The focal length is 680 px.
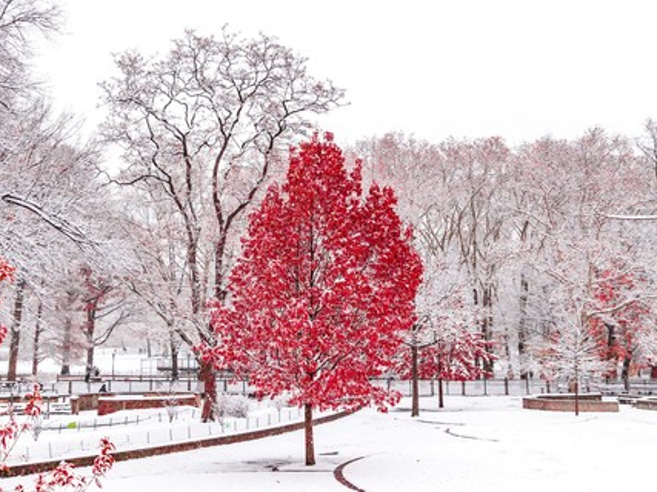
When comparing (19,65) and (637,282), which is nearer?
(19,65)

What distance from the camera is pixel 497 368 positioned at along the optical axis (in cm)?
6782

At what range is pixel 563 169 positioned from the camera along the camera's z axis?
46.7 m

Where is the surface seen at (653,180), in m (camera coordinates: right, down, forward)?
(24.80, -5.00, 52.11)

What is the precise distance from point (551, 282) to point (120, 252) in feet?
123

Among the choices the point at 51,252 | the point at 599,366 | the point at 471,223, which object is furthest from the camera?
the point at 471,223

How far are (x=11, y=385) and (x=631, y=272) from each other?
121 feet

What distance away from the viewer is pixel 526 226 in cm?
5168

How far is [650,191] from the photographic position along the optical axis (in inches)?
1976

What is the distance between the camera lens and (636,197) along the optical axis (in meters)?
45.8

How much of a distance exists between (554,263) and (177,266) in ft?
82.9

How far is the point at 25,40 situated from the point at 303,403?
35.4 ft

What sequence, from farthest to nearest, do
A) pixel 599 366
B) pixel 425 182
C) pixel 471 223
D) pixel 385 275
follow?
pixel 471 223 → pixel 425 182 → pixel 599 366 → pixel 385 275

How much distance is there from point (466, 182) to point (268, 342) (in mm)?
36593

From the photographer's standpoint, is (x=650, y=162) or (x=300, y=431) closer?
(x=300, y=431)

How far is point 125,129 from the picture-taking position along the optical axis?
88.6 feet

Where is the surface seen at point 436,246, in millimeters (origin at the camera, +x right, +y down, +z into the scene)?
(8072, 58, 51004)

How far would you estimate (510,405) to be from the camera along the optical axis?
40964mm

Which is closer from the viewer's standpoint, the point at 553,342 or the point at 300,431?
the point at 300,431

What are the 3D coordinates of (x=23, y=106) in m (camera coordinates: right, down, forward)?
(-9.45, -4.32, 20.99)

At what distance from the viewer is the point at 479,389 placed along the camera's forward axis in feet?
153

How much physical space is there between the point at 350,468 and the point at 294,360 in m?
3.11

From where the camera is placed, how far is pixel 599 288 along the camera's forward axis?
4370 cm
